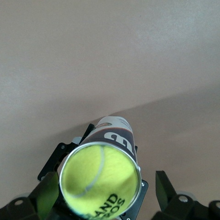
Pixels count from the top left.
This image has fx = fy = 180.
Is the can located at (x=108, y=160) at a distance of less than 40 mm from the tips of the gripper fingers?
yes
